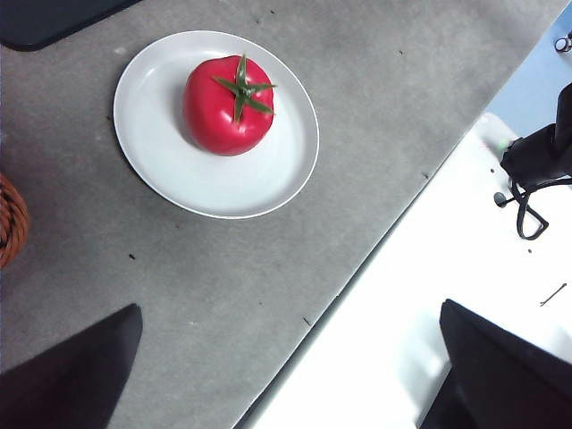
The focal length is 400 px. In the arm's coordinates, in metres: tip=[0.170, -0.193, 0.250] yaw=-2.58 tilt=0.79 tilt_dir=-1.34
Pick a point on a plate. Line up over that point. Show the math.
Plate: pixel (170, 152)
Spot straight below the gripper: (206, 353)
Error right in the image ≈ -0.044 m
Error up in the image ≈ 0.166 m
Image right, in the arm's axes = (cos(yaw), sin(yaw)) = (cos(-2.58), sin(-2.58)) = (-0.846, -0.533)
Image up, in the arm's axes = (-sin(yaw), cos(yaw)) = (0.533, -0.846)
Move = error right × image right + error up × image up = -0.044 × (-0.846, -0.533) + 0.166 × (0.533, -0.846) = (0.126, -0.117) m
Goal = tip + move = (0.170, -0.193) + (0.126, -0.117) = (0.296, -0.310) m
Distance to move = √(0.126² + (-0.117)²) = 0.172 m
Lined up already (within 0.02 m)? 0.172 ≥ 0.02, so no
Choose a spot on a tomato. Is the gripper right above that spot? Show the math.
Tomato: pixel (228, 105)
Spot straight below the gripper: (206, 353)
Error right in the image ≈ -0.004 m
Error up in the image ≈ 0.181 m
Image right, in the arm's axes = (cos(yaw), sin(yaw)) = (cos(-2.58), sin(-2.58)) = (-0.846, -0.533)
Image up, in the arm's axes = (-sin(yaw), cos(yaw)) = (0.533, -0.846)
Move = error right × image right + error up × image up = -0.004 × (-0.846, -0.533) + 0.181 × (0.533, -0.846) = (0.100, -0.151) m
Goal = tip + move = (0.170, -0.193) + (0.100, -0.151) = (0.270, -0.344) m
Distance to move = √(0.100² + (-0.151)²) = 0.181 m
Lined up (within 0.02 m)? 0.181 ≥ 0.02, so no
